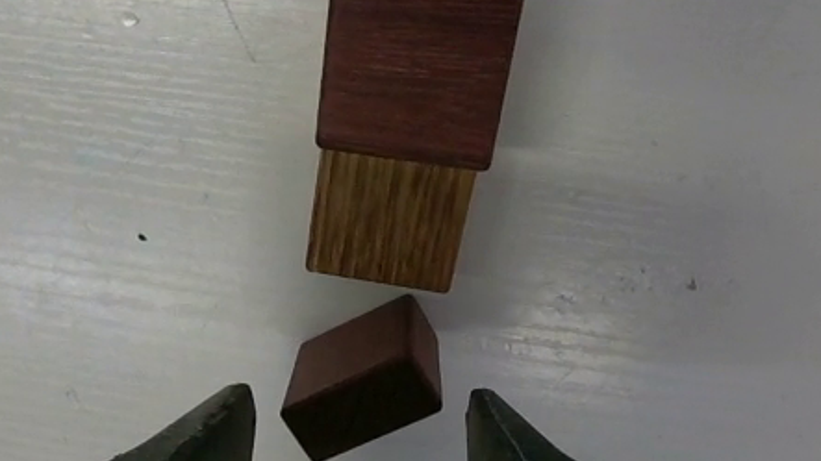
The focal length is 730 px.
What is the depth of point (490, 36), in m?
0.113
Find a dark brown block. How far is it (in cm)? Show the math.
Pixel: (419, 34)
Edges: (327, 49), (507, 75)
Apparent size = √((507 - 327)² + (75 - 49)²) = 182 px
Physical size ≈ 2.9 cm
Depth = focal length · physical size / apparent size = 730 · 2.9 / 182 = 11.6 cm
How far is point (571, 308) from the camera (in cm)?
16.3
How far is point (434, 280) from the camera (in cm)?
14.6
